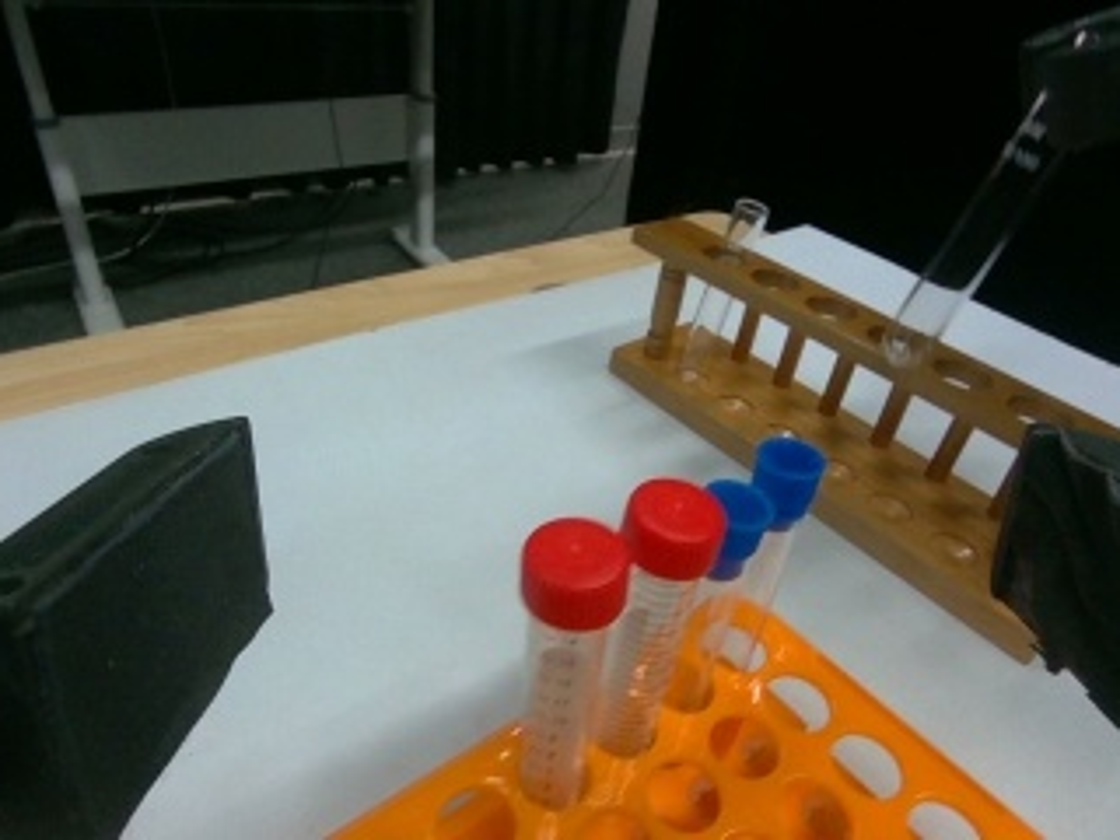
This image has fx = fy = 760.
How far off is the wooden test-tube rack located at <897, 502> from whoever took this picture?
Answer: 33.4 cm
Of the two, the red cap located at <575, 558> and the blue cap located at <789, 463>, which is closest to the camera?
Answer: the red cap
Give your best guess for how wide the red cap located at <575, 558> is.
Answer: 1.9 cm
